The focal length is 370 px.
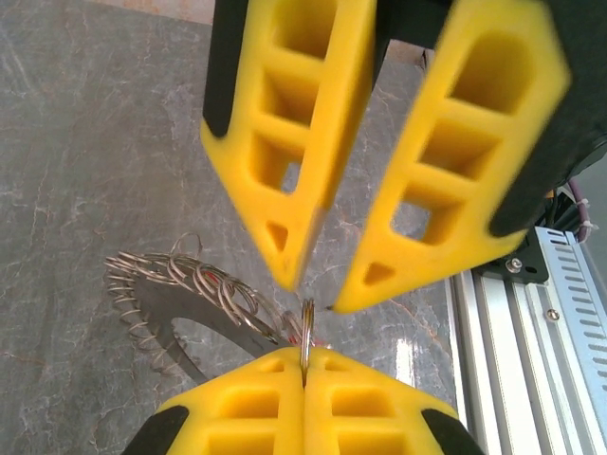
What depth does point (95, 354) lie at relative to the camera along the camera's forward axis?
257 millimetres

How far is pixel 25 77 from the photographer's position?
417 millimetres

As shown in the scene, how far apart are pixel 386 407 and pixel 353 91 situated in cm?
5.7

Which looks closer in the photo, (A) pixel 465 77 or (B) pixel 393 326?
(A) pixel 465 77

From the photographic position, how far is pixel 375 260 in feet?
0.23

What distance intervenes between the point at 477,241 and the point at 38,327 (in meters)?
0.30

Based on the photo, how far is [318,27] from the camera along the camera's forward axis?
0.07 m

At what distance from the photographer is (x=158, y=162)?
36.8cm

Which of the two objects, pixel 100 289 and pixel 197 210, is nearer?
pixel 100 289

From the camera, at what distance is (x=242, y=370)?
0.257ft

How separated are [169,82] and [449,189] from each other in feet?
1.49

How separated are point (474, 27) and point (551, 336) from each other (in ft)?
1.11

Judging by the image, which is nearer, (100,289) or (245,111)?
(245,111)

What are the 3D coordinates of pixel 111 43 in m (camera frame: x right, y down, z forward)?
(-0.242, -0.240, 0.478)

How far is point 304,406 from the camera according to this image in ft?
0.21

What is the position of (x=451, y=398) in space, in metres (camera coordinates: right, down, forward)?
(0.112, 0.125, 0.271)

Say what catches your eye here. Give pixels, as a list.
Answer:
- toothed keyring (175,336)
- thin wire ring (306,334)

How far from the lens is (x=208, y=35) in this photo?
0.52 meters
